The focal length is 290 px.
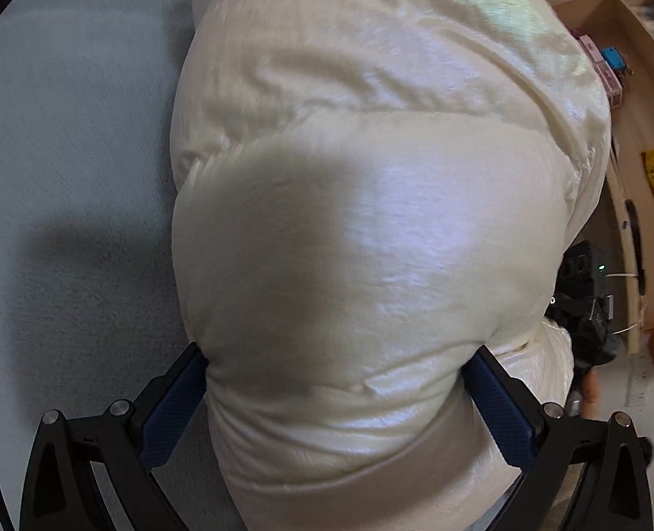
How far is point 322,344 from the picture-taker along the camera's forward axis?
75 millimetres

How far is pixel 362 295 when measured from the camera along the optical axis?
7.6 centimetres

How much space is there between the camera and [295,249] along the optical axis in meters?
0.077

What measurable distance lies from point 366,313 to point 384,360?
0.015 metres

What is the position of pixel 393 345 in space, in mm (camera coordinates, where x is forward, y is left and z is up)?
(76, -18, -22)

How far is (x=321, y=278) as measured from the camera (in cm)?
7.6

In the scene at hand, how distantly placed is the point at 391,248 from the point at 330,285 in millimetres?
18

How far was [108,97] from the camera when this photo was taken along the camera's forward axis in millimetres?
105

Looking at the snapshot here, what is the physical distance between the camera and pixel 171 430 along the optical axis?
0.239ft

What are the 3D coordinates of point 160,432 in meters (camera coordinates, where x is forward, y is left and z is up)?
(0.066, 0.049, -0.049)

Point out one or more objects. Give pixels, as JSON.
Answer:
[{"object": "pale blue bed", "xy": [66, 155]}]

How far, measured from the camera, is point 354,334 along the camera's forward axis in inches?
2.97

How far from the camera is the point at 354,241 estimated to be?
0.076 metres

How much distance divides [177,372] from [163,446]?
0.084ft
